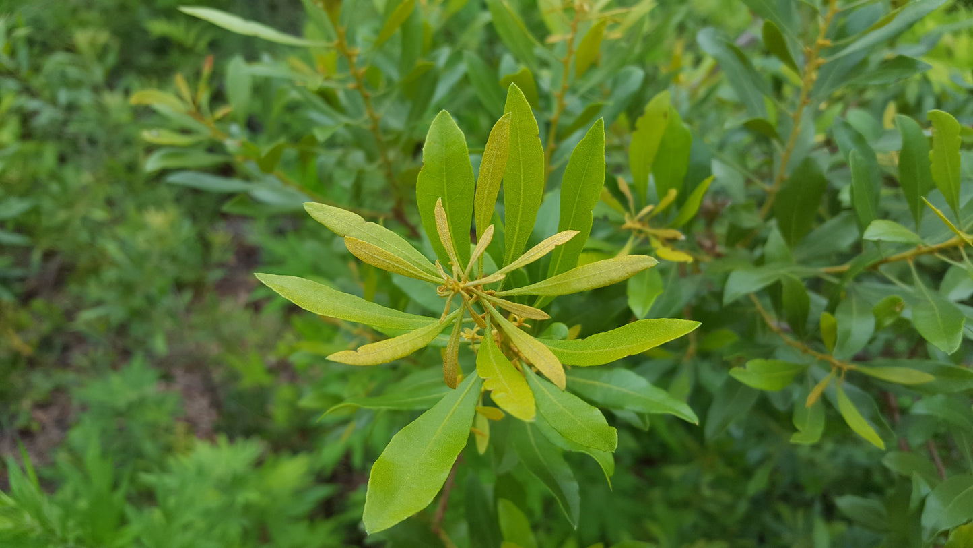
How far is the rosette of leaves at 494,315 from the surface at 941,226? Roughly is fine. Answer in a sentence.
The real-world distance between the rosette of leaves at 494,315 and the surface at 941,226 is approximately 21 centimetres.

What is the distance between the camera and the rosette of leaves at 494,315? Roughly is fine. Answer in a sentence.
The rosette of leaves at 494,315 lies at roughly 21 centimetres from the camera.

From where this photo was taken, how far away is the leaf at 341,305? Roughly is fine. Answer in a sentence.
Measured from the camera, the leaf at 341,305 is 20 centimetres away.

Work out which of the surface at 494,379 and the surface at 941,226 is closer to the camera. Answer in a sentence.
Out of the surface at 494,379 and the surface at 941,226, closest to the camera is the surface at 494,379.

